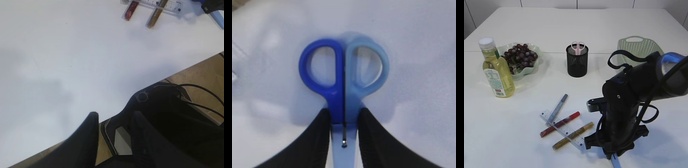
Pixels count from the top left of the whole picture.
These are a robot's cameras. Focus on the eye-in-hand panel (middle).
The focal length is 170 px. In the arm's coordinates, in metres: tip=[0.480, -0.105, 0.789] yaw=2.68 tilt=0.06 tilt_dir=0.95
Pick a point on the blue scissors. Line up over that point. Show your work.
Blue scissors: at (343, 82)
Spot straight below the gripper: (342, 113)
Gap right in the image ≈ 0.000 m
Gap up in the image ≈ 0.028 m
Image right, in the arm's axes = (cos(yaw), sin(yaw)) = (cos(2.68), sin(2.68)) = (-0.895, 0.445)
Image up, in the arm's axes = (-sin(yaw), cos(yaw)) = (-0.445, -0.895)
Move = gap right × image right + gap up × image up = 0.000 × (-0.895, 0.445) + 0.028 × (-0.445, -0.895) = (-0.012, -0.025) m
Goal = tip + move = (0.480, -0.105) + (-0.012, -0.025) = (0.468, -0.130) m
Length of the move = √((-0.012)² + (-0.025)²) = 0.028 m
Lined up already (within 0.02 m)? 0.028 ≥ 0.02, so no
